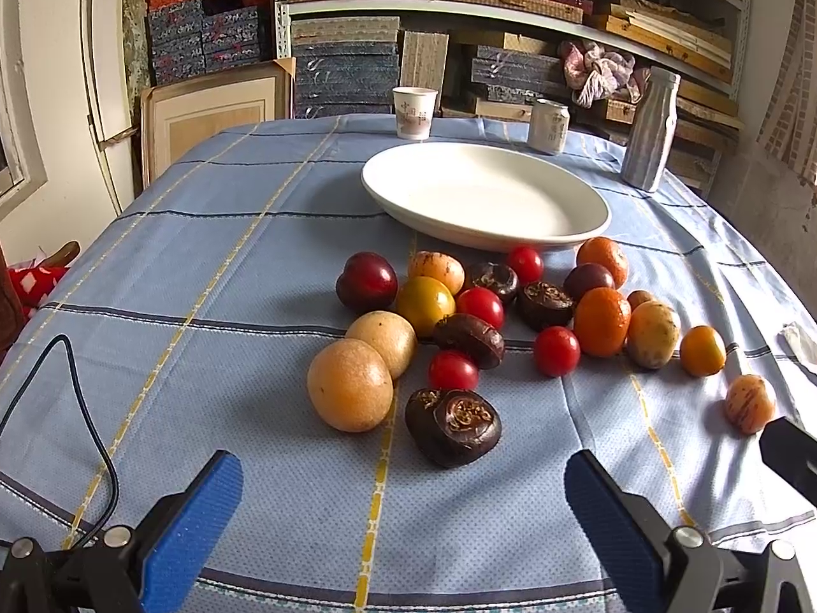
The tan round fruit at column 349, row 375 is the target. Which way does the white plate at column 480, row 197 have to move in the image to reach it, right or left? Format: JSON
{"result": "left"}

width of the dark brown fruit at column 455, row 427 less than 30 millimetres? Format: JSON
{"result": false}

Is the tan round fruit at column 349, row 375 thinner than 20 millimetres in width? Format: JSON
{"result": false}

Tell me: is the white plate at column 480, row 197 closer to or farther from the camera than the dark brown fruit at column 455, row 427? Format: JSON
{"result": "farther"}

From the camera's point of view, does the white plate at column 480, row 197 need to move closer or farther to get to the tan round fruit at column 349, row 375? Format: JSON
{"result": "closer"}

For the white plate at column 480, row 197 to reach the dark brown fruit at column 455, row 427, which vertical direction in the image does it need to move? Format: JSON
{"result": "down"}

